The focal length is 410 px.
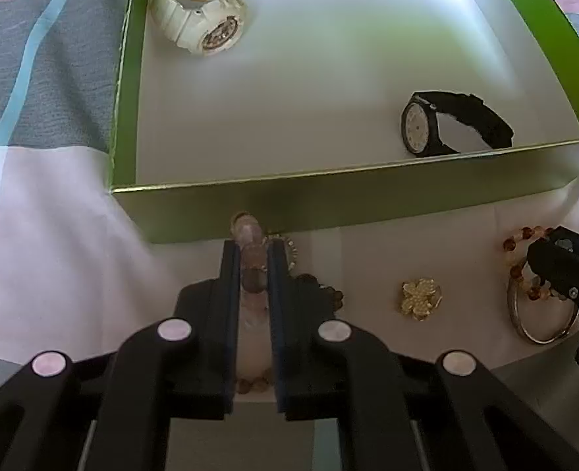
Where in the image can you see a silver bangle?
[541,327]

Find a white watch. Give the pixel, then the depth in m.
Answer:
(198, 13), 0.205 m

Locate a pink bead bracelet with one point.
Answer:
[243,222]

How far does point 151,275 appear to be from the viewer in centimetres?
20.3

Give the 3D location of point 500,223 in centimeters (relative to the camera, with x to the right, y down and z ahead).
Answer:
(13.2, -0.2, 23.0)

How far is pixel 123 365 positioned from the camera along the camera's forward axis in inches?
2.70

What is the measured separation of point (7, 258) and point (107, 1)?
210 millimetres

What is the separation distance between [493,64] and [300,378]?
0.967ft

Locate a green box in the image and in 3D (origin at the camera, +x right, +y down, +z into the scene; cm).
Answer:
(316, 188), at (1.1, -1.9, 16.1)

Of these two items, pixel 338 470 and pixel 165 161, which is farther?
pixel 165 161

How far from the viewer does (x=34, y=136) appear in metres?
0.218

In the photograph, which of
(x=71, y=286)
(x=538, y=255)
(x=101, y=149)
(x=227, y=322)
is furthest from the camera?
(x=101, y=149)

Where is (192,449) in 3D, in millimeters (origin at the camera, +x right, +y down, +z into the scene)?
(-44, 110, 180)

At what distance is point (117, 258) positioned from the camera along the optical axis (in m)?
0.203

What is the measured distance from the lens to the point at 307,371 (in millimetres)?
77

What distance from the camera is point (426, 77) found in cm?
25.8

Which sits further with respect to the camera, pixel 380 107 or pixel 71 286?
pixel 380 107

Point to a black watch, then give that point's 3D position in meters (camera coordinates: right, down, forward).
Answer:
(455, 122), at (0.112, -0.070, 0.247)

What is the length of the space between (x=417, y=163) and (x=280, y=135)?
0.339ft

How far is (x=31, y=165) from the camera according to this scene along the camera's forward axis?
0.695 ft

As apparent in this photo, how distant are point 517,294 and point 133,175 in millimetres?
224

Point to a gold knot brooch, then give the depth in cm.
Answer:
[421, 297], 20.7 cm

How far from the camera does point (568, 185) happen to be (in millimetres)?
241
